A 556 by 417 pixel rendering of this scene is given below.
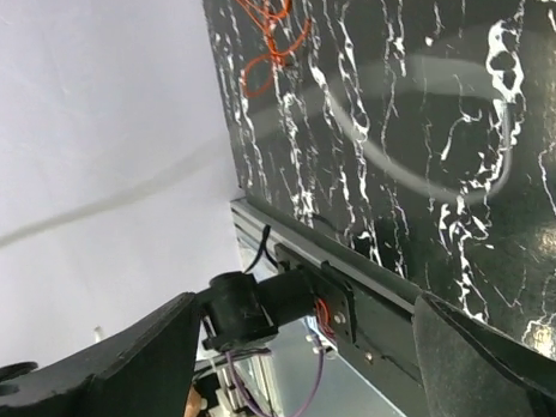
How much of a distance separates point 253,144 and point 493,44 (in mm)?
437

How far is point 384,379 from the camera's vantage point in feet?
1.602

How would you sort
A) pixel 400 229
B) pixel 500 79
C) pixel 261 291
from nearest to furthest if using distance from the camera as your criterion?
pixel 500 79 → pixel 400 229 → pixel 261 291

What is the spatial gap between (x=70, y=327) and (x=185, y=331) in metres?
0.773

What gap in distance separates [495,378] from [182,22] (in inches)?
30.54

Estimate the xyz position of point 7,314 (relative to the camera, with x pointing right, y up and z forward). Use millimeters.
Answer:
(-429, -170, 763)

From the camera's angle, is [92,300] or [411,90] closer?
[411,90]

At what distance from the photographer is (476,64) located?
27.8 cm

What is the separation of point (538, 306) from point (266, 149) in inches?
16.40

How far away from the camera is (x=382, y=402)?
0.507 meters

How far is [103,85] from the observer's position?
0.738m

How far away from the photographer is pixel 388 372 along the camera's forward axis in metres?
0.473

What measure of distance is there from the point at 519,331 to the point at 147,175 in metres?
0.640

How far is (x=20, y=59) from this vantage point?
0.689 meters

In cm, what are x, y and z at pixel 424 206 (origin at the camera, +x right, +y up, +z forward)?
(11.4, 0.1, 35.8)

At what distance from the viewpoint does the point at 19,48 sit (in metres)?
0.685

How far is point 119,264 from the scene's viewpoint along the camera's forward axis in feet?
2.672

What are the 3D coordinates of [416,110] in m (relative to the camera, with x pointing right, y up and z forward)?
(0.101, 0.070, 0.339)

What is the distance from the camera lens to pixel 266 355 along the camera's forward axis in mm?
915

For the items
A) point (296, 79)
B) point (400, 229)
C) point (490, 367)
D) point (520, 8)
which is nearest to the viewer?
point (490, 367)

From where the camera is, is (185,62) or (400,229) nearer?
(400,229)

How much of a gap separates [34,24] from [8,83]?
0.289 ft

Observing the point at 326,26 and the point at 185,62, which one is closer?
the point at 326,26
